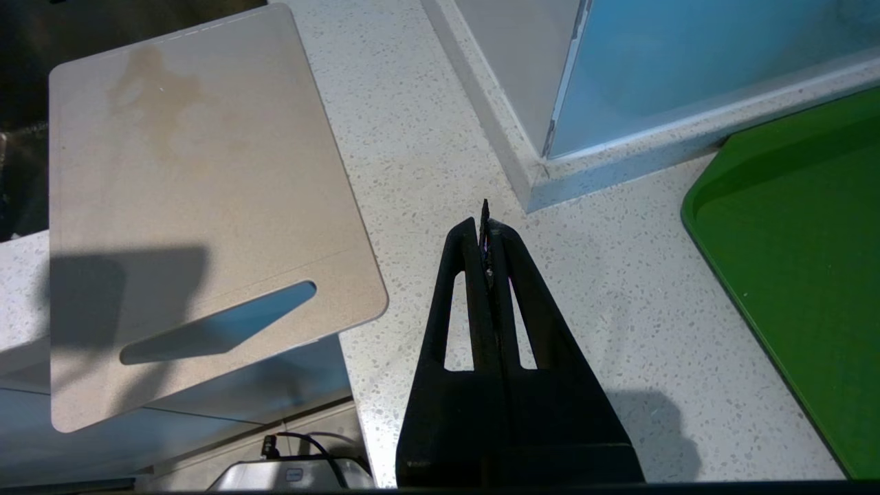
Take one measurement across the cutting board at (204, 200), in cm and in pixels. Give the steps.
True size ≈ 24.6 cm
Opposite edges: (51, 253), (339, 155)
Apparent size = sqrt((339 - 51)^2 + (253 - 155)^2) = 304 px
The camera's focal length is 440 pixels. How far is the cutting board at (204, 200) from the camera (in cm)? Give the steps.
Depth = focal length * true size / apparent size = 440 * 24.6 / 304 = 35.6 cm
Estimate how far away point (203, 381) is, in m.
0.315
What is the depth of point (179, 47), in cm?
44.8
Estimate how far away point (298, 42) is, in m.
0.450
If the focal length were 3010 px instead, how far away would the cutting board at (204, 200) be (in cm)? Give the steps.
Depth = focal length * true size / apparent size = 3010 * 24.6 / 304 = 243.6 cm
